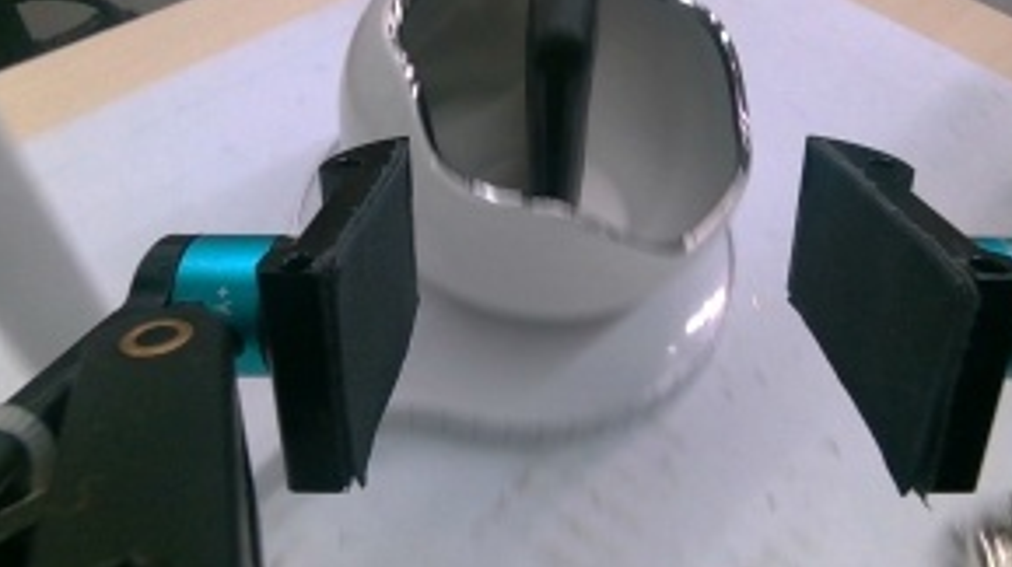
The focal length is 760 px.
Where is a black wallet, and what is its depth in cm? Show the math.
Location: (562, 33)
Edges: (530, 10), (596, 17)
Span in pixels = √((596 − 530)² + (17 − 10)²) = 66 px
Physical span ≈ 1.5 cm
Distance from the camera = focal length × physical span / span in pixels = 760 × 1.5 / 66 = 17.3 cm
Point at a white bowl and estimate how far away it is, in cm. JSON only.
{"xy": [569, 243], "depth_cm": 20.1}
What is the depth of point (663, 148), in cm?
28.2
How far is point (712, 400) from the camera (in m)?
0.264
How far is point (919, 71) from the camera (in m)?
0.414
